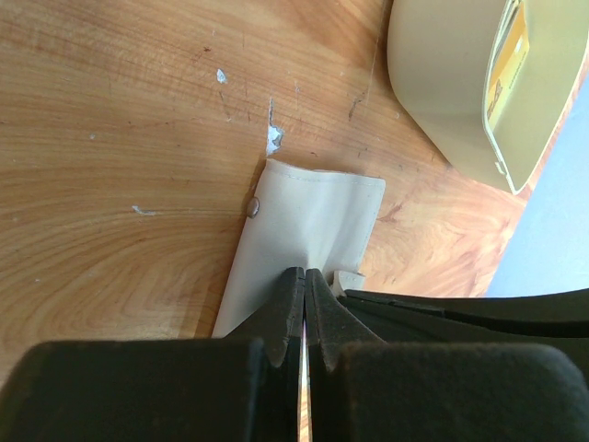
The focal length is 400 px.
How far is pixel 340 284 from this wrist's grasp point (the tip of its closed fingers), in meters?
0.026

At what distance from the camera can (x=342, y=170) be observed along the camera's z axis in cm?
16.5

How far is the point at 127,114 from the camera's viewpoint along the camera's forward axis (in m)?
0.089

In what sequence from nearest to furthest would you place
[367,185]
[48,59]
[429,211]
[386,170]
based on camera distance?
[48,59] < [367,185] < [386,170] < [429,211]

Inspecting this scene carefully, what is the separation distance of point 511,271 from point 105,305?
74.2cm

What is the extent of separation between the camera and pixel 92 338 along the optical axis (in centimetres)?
10.5

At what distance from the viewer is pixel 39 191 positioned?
82 mm

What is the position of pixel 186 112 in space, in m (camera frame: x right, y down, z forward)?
(-0.027, -0.027, 0.100)

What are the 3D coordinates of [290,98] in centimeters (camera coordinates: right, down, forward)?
(-0.1, -3.9, 12.6)

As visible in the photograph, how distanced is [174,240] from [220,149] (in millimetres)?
29

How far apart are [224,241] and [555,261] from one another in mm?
709

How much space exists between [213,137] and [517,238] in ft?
2.369

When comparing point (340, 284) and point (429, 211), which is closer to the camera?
point (340, 284)

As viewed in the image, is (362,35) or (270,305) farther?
(362,35)

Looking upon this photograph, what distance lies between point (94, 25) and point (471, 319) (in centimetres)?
12.8

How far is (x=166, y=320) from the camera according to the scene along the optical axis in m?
0.123

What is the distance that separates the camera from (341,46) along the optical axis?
0.135 metres

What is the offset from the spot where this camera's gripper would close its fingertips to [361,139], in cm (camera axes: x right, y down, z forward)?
(2.4, -5.4, 1.8)

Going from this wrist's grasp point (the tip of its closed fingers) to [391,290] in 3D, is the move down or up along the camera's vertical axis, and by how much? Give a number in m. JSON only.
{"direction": "down", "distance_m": 0.028}

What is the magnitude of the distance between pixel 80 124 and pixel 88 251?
3.0 cm

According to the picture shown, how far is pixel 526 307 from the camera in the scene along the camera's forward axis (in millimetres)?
121

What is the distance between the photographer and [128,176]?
0.095m

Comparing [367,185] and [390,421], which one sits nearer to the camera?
[390,421]

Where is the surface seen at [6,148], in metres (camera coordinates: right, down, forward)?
(-0.053, -0.013, 0.075)

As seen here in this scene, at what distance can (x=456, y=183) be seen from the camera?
0.293 meters

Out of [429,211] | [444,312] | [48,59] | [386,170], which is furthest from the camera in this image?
[429,211]

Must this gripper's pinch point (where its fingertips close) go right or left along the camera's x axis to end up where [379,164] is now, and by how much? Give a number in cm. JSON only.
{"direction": "right", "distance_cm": 3.6}
